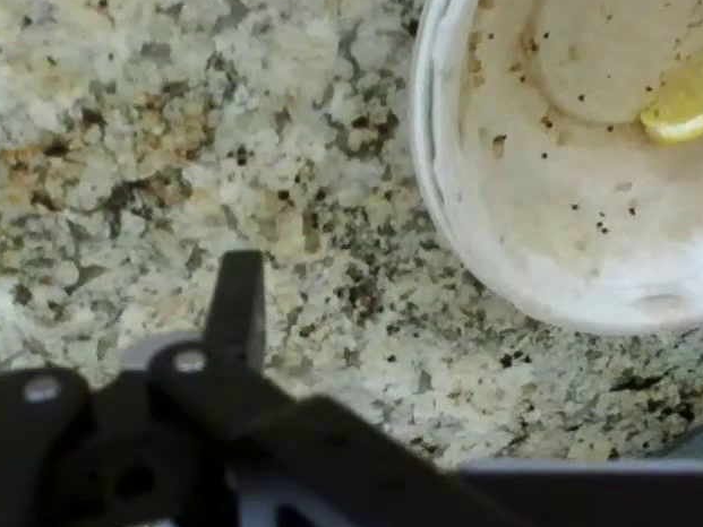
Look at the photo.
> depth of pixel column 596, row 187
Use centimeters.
34.3
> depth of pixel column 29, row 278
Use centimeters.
31.9
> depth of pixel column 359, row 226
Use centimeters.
34.4
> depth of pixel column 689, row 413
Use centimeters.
46.2
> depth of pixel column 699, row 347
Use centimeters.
43.4
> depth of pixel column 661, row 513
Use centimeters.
9.1
